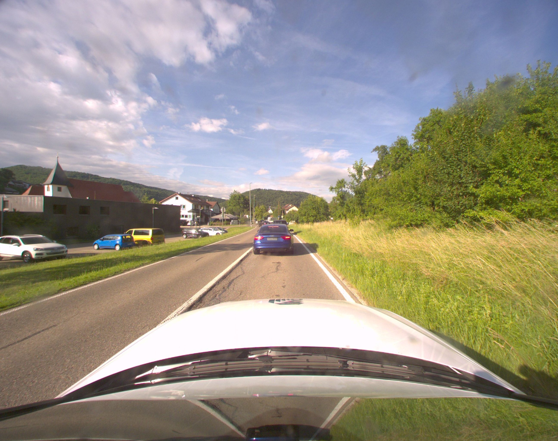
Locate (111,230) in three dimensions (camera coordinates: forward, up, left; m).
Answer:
(31.19, -1.59, 25.58)

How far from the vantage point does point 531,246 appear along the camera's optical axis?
414 centimetres

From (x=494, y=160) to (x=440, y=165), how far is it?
170 centimetres

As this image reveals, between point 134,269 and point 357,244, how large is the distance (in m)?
8.67

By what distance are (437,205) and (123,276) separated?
1187 centimetres

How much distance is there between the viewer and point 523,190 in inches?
236

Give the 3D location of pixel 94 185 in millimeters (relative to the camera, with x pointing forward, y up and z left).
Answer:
(73760, 11931, 66555)

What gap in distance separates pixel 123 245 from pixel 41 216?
13.1m

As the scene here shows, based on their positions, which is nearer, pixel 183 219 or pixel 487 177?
pixel 487 177

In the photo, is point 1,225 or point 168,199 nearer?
point 1,225

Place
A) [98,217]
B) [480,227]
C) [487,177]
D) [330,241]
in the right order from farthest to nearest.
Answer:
[98,217]
[330,241]
[480,227]
[487,177]

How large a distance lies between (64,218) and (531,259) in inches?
1501

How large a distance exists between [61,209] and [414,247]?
41.3 meters

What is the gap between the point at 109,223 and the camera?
101 ft

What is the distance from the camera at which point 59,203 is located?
986 inches

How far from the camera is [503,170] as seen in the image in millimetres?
6521

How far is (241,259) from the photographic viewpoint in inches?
331

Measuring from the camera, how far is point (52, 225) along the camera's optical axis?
885 inches

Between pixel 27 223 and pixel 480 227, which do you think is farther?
pixel 27 223

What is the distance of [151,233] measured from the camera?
21.8 m

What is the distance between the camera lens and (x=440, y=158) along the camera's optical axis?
8686 mm

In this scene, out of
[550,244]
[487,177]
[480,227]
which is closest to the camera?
[550,244]

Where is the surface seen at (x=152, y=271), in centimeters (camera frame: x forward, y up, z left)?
(645, -159, 402)
